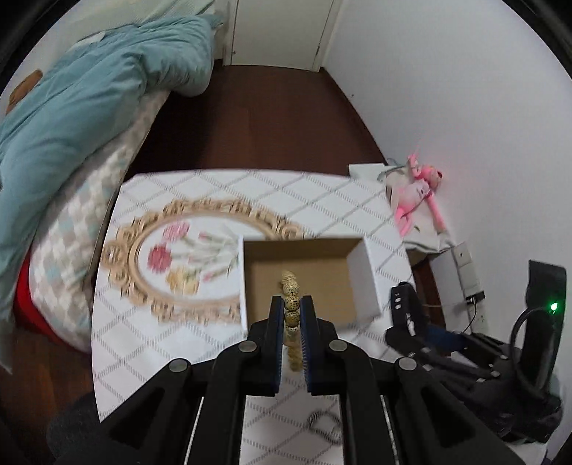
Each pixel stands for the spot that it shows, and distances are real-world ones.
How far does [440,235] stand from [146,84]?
3.839ft

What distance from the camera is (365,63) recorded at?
113.2cm

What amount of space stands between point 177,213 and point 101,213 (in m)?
0.179

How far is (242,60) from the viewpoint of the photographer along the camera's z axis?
1636 millimetres

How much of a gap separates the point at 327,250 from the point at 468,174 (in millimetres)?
711

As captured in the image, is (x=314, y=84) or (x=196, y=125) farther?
(x=314, y=84)

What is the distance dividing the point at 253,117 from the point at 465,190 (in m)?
1.169

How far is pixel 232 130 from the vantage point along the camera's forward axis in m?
1.130

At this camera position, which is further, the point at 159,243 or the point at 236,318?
the point at 159,243

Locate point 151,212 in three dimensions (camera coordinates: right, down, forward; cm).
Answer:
(-23.8, -3.8, 34.8)

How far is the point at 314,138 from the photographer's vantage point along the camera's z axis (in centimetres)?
121.6

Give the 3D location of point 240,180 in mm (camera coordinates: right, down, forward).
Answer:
(-86, -98, 412)

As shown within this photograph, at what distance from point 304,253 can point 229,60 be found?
2.149m

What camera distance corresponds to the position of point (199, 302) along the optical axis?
29.5 centimetres

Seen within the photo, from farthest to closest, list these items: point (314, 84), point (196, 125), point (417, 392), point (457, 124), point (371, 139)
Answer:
1. point (314, 84)
2. point (371, 139)
3. point (196, 125)
4. point (457, 124)
5. point (417, 392)

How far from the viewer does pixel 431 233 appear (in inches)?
30.19

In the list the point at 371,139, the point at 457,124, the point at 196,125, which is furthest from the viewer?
the point at 371,139

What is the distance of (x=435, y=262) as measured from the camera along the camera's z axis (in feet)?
2.670

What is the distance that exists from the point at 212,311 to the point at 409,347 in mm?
253

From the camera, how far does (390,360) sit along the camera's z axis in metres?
0.295

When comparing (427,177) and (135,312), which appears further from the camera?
(427,177)

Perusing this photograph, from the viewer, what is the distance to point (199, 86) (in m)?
0.819

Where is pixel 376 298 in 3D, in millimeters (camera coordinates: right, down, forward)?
(120, 87, 273)
